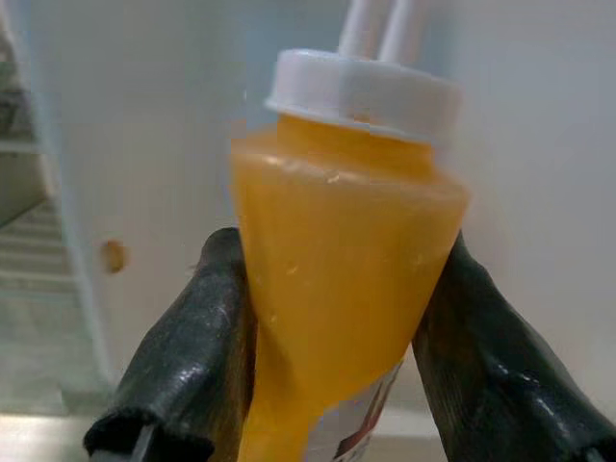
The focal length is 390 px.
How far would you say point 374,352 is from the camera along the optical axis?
0.234 ft

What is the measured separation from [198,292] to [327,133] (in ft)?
0.108

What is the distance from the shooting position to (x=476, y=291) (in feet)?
0.214

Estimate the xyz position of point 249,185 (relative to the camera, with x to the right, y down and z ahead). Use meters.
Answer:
(-0.009, -0.007, 0.062)

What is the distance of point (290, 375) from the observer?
74 mm

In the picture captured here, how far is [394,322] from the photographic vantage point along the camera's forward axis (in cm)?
6.9

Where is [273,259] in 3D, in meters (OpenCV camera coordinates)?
(-0.006, 0.005, 0.063)

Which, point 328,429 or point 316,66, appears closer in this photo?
point 316,66

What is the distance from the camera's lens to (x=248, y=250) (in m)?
0.067

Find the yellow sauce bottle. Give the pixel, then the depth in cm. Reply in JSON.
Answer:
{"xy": [336, 249], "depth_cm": 6.0}

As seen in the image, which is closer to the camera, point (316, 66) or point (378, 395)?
point (316, 66)

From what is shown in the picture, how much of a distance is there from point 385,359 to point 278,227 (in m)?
0.035

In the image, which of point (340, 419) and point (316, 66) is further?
point (340, 419)

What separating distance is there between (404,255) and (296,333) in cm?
2.3

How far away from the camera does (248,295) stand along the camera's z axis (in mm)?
68

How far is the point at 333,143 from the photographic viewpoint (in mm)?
59

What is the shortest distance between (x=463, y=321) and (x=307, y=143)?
0.125ft

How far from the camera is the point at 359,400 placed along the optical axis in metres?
0.079
